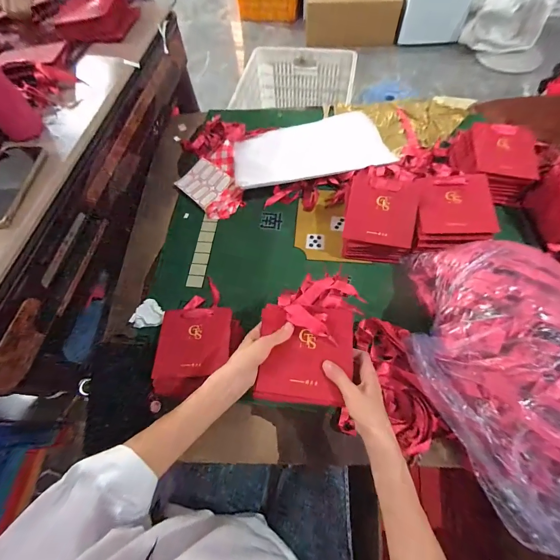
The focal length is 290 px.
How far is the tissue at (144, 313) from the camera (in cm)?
62.9
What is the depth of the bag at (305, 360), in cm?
45.0
